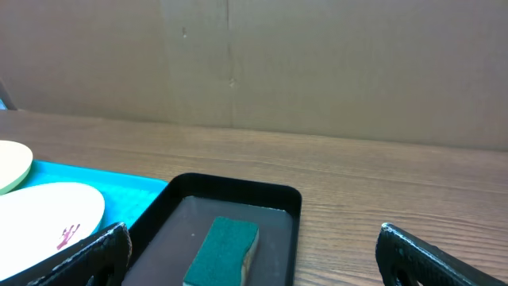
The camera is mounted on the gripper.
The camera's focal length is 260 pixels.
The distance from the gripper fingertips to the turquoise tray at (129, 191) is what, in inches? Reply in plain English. The Euclidean distance from the gripper fingertips to the turquoise tray at (129, 191) is 15 in.
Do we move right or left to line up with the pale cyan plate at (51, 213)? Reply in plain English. With respect to the fingers, the pale cyan plate at (51, 213) is located on the left.
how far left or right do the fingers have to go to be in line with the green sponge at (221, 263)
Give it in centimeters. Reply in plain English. Centering the tool tip on the green sponge at (221, 263) calls for a sideways translation of 3 cm to the left.
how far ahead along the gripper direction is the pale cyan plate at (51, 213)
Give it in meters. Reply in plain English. Along the gripper's pointing direction, the pale cyan plate at (51, 213) lies ahead of the fingertips by 0.21 m.
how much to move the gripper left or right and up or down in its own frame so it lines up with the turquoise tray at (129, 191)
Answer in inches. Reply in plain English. The in-plane displacement from the gripper axis to the turquoise tray at (129, 191) amounts to 8 in to the left and 7 in down.
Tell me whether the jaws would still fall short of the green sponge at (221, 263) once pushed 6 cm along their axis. Yes.
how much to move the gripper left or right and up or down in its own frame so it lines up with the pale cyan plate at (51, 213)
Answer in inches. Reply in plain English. To center the pale cyan plate at (51, 213) on the tool axis, the gripper moves 11 in to the left and 7 in down.
